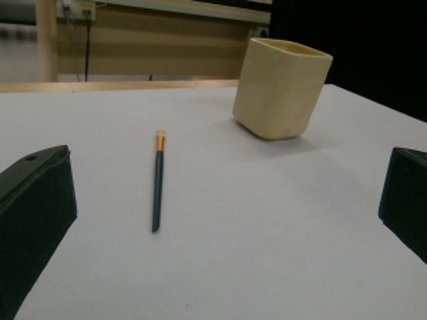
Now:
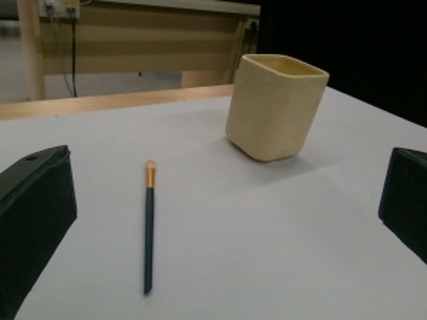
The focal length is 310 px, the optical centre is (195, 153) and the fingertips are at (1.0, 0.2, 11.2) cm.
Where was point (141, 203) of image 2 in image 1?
[151, 164]
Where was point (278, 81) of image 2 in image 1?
[284, 59]
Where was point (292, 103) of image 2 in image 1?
[297, 81]
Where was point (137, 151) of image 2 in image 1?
[147, 124]
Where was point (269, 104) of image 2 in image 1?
[275, 81]
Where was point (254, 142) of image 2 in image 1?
[259, 121]
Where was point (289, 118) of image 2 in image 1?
[294, 96]
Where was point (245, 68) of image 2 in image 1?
[253, 50]
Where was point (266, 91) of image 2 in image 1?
[273, 69]
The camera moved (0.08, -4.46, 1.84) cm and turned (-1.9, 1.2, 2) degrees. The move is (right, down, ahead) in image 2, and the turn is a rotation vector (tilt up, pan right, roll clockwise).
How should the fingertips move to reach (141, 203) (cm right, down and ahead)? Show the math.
In image 1: (151, 164)
Lens distortion: small
Corrected for the turn = (151, 164) rotated by (1.9, -1.2, -2) degrees = (145, 155)
Disparity in y = 155 - 203 = -48 px
Pixels from centre = 155 - 153 = 2 px
Depth = (focal length * move down - pixels from centre * move ahead) / disparity = (310 * (-4.46) - 2 * 1.84) / (-48) = (-1382.6 - 3.68) / (-48) = -1386.28 / (-48) = 28.9 cm
Right of the camera = (x - centre x) * depth / focal length = (141 - 195) * 28.9 / 310 = -5.0 cm
Down from the camera = (y - centre y) * depth / focal length = (203 - 153) * 28.9 / 310 = 4.7 cm
Offset = (right, down, depth) - fingertips = (-5.0, 4.7, 28.9) - (1.0, 0.2, 11.2) = (-6.0, 4.5, 17.7) cm
Between the fingers? no
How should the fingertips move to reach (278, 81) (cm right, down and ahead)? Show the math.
In image 1: (284, 59)
Lens distortion: small
Corrected for the turn = (284, 59) rotated by (1.9, -1.2, -2) degrees = (274, 45)
Disparity in y = 45 - 81 = -36 px
Pixels from centre = 45 - 153 = -108 px
Depth = (focal length * move down - pixels from centre * move ahead) / disparity = (310 * (-4.46) - (-108) * 1.84) / (-36) = (-1382.6 - (-198.72)) / (-36) = -1183.88 / (-36) = 32.9 cm
Right of the camera = (x - centre x) * depth / focal length = (278 - 195) * 32.9 / 310 = 8.8 cm
Down from the camera = (y - centre y) * depth / focal length = (81 - 153) * 32.9 / 310 = -7.6 cm
Offset = (right, down, depth) - fingertips = (8.8, -7.6, 32.9) - (1.0, 0.2, 11.2) = (7.8, -7.8, 21.7) cm
Between the fingers? no
